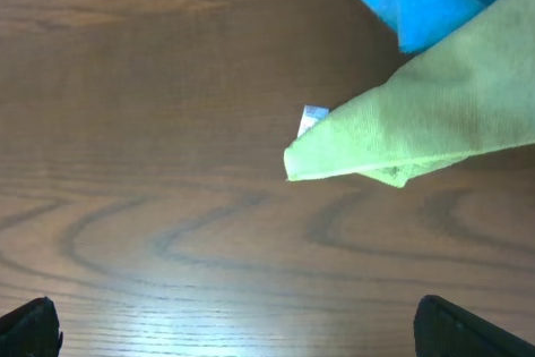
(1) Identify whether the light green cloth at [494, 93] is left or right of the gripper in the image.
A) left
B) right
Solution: B)
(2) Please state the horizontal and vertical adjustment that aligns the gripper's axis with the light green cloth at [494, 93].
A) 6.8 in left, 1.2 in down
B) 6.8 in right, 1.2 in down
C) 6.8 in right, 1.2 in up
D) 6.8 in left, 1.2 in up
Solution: C)
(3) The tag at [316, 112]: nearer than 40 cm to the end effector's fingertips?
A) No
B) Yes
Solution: B)
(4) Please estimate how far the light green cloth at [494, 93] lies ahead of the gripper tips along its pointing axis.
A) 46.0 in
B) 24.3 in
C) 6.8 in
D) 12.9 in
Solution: C)
